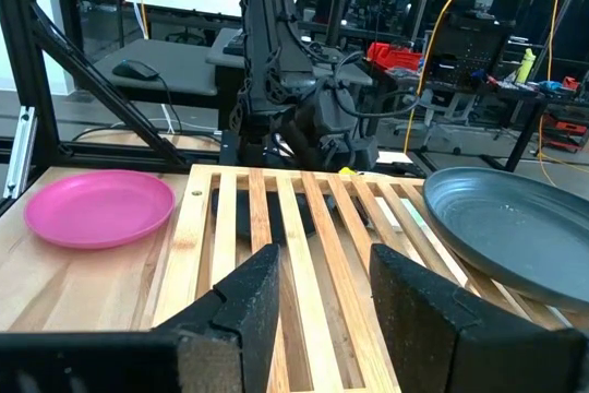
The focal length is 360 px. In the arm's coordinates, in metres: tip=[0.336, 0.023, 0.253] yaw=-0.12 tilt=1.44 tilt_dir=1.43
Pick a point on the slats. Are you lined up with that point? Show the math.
Slats: pixel (300, 230)
Going straight down, the gripper lands: below the picture
Error right in the picture ≈ 0.005 m
Error up in the picture ≈ 0.150 m
Picture right, in the arm's axes = (cos(yaw), sin(yaw)) = (cos(-0.12), sin(-0.12)) = (0.993, -0.120)
Picture up, in the arm's axes = (-sin(yaw), cos(yaw)) = (0.120, 0.993)
Move = error right × picture right + error up × picture up = 0.005 × (0.993, -0.120) + 0.150 × (0.120, 0.993) = (0.023, 0.148) m
Goal = tip + move = (0.336, 0.023) + (0.023, 0.148) = (0.359, 0.171) m
Length of the move = √(0.023² + 0.148²) = 0.150 m
Lined up (within 0.02 m)? 0.150 ≥ 0.02, so no
